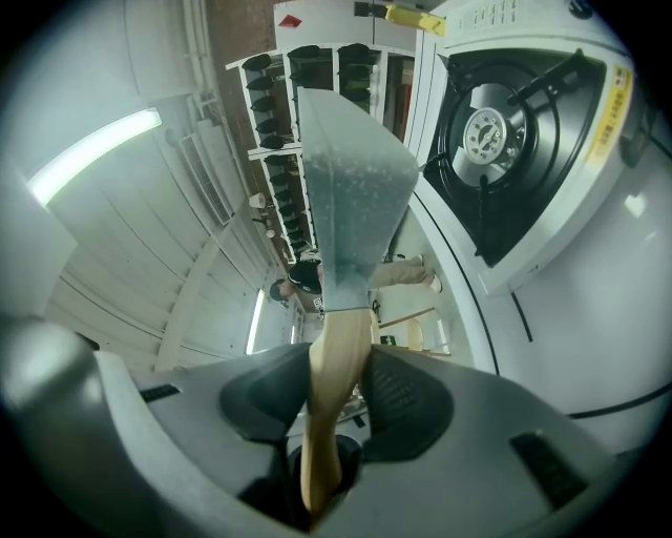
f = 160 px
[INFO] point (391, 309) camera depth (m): 3.0
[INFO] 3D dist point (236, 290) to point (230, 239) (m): 0.9
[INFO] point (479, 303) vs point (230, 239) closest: point (479, 303)
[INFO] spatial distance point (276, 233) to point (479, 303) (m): 2.9
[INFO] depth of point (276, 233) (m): 2.7
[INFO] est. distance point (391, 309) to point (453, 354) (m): 1.8
